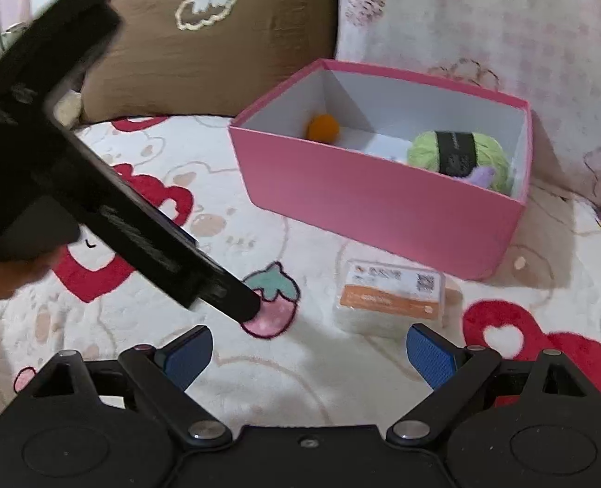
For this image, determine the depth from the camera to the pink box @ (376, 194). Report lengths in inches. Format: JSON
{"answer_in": 11.6}
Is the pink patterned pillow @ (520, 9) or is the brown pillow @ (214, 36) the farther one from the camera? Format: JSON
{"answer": "brown pillow"}
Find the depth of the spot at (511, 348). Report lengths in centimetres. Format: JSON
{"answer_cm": 24.6}
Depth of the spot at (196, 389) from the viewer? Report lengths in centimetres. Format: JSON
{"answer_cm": 26.0}
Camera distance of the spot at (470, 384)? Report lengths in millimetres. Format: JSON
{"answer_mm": 70}
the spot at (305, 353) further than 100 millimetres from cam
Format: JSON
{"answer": true}
